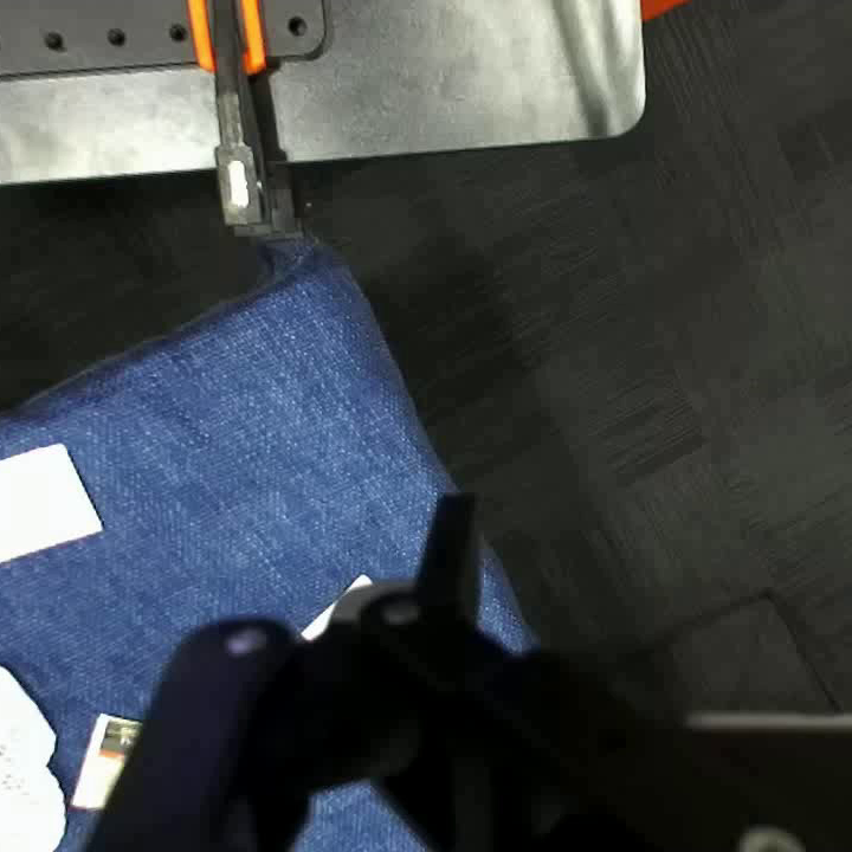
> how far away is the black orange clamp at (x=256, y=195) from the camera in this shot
About 43.4 cm
